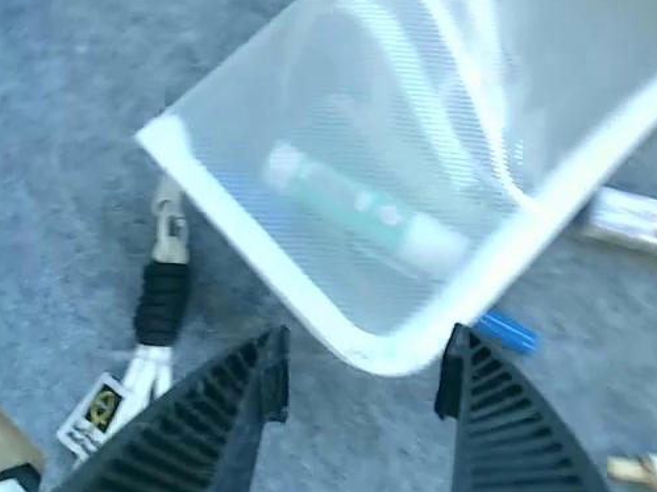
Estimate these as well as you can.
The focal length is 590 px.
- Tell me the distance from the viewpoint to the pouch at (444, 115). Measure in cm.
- 23.9 cm
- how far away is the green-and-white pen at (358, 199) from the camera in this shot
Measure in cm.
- 23.1 cm
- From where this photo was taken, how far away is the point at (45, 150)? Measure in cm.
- 25.3 cm
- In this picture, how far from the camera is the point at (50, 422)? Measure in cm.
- 22.8 cm
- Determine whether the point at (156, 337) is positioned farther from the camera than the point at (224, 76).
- no
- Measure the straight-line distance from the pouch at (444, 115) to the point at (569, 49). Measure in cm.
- 6.1 cm
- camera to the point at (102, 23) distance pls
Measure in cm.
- 26.5 cm
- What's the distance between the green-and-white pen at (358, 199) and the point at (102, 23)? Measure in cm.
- 14.4 cm
